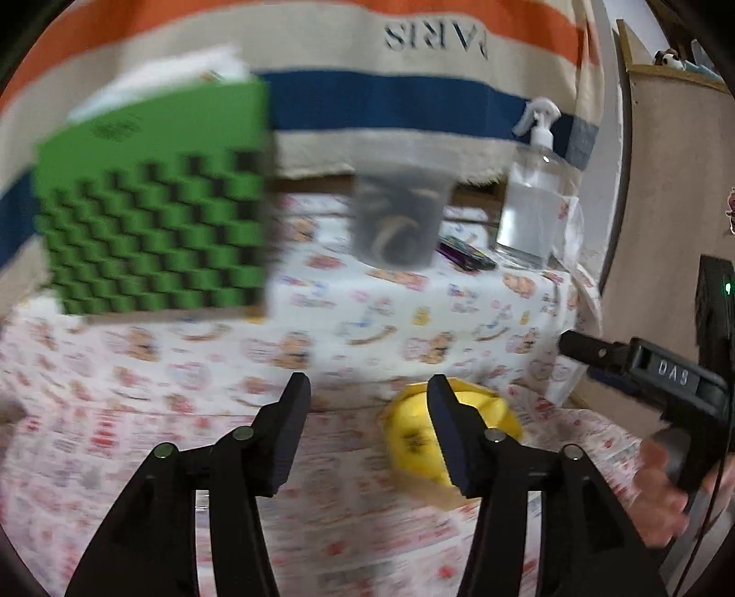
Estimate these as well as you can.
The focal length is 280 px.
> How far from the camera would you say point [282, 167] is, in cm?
Approx. 24.1 centimetres.
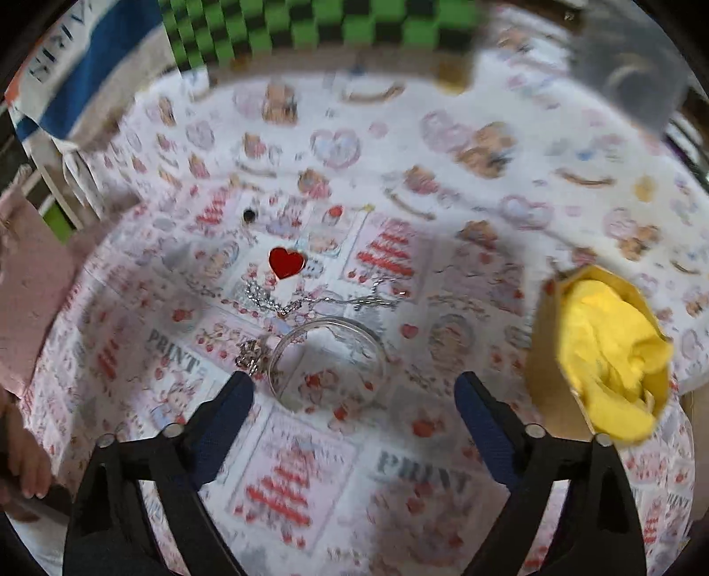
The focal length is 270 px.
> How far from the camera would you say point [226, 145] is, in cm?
Approx. 18.7 centimetres.
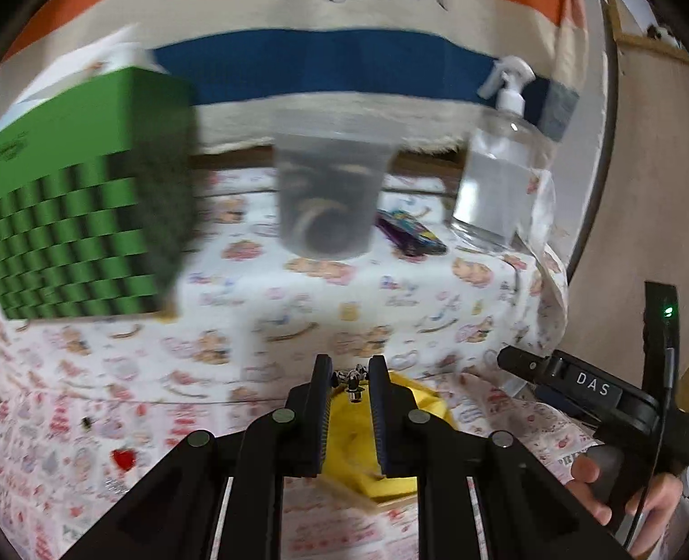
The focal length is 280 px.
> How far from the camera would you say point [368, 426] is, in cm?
Approx. 21.8 centimetres.
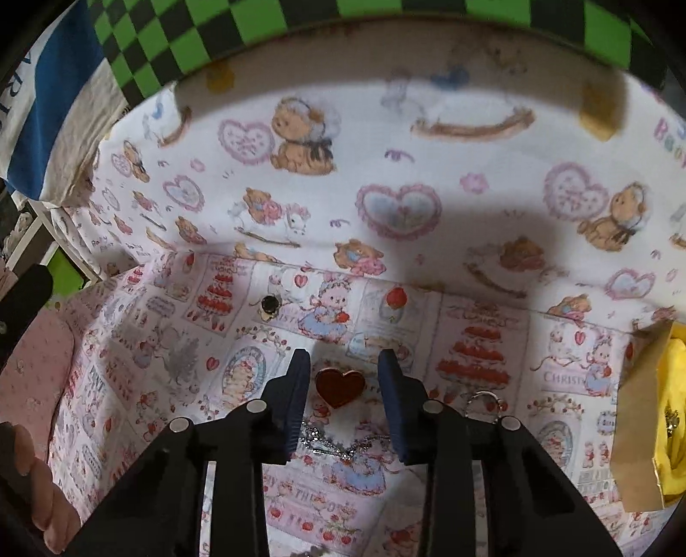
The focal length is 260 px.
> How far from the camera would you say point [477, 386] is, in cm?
Approx. 11.4 centimetres.
